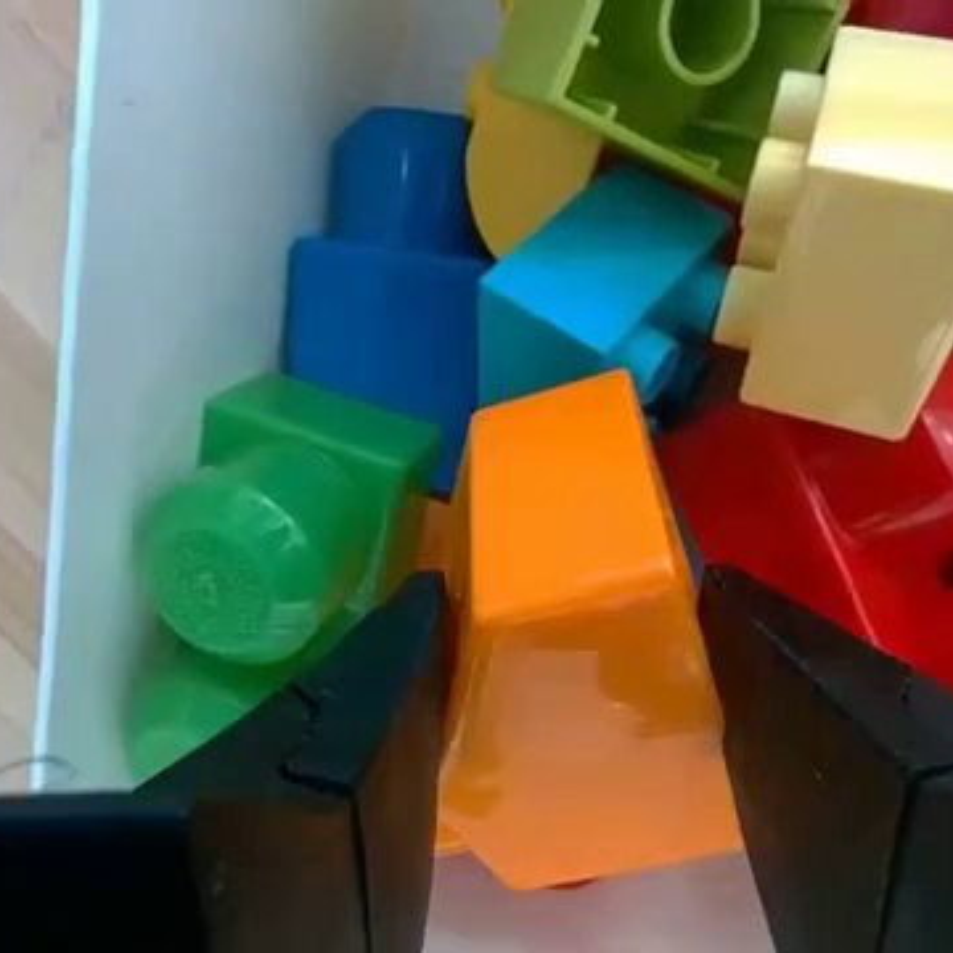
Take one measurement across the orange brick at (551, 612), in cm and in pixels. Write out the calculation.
Real size ~ 6.6 cm
Edge pixels: (517, 400), (594, 876)
Size in pixels = sqrt((594 - 517)**2 + (876 - 400)**2) = 482 px
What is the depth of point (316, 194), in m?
0.14
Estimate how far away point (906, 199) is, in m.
0.08
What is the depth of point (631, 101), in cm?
10.0
